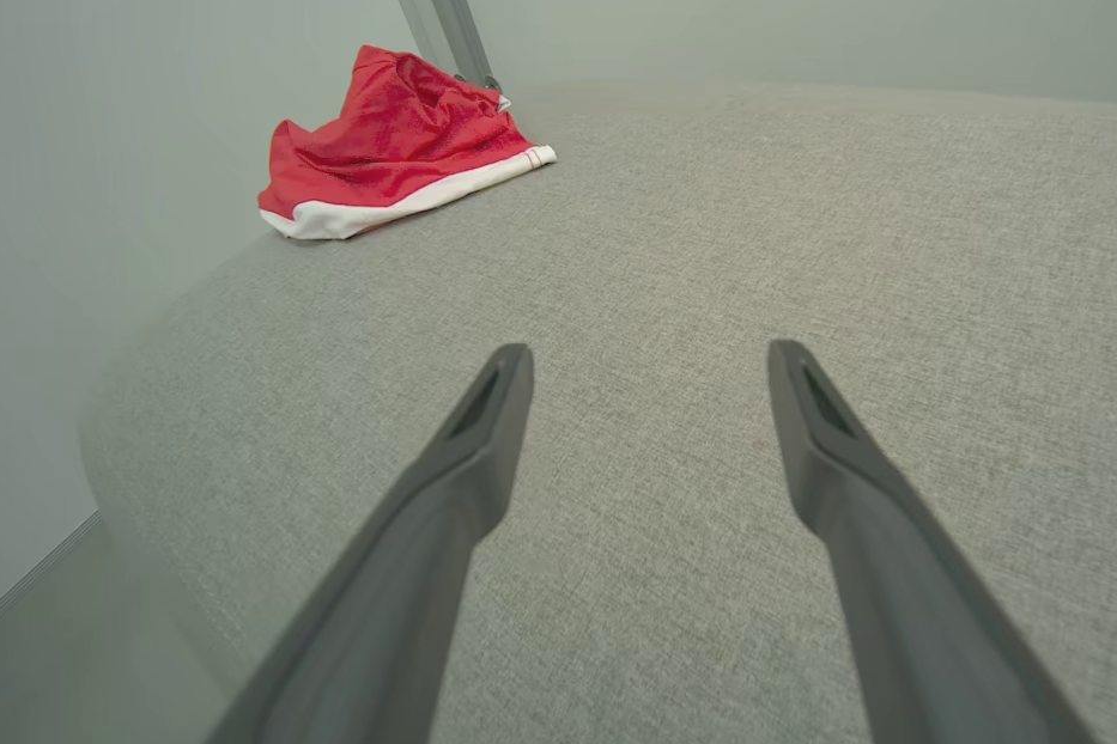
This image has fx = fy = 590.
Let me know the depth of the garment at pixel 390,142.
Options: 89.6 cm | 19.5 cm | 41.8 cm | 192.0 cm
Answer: 41.8 cm
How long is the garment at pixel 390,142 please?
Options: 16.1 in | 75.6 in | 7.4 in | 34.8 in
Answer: 7.4 in
